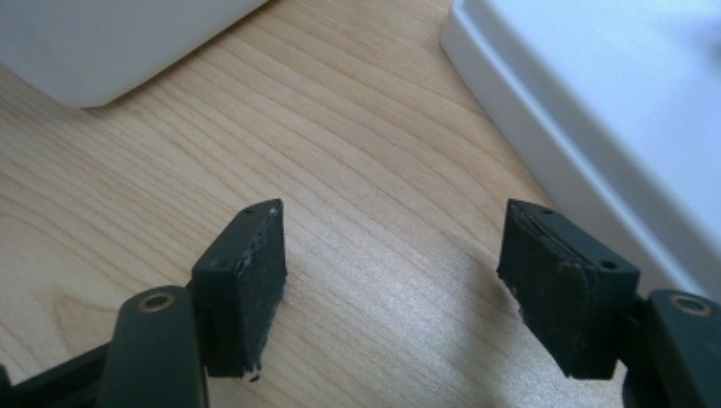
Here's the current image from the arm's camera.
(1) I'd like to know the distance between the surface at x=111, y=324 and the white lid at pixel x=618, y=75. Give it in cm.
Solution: 16.5 centimeters or so.
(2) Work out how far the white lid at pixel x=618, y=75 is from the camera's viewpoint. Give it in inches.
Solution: 4.5 inches or so.
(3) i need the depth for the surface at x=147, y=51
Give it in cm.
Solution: 13.3 centimeters, roughly.
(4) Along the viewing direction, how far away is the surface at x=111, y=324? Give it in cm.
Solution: Somewhere near 10.2 centimeters.
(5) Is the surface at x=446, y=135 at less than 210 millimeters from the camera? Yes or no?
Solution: Yes
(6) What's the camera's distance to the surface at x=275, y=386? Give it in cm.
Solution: Depth: 9.6 centimeters.
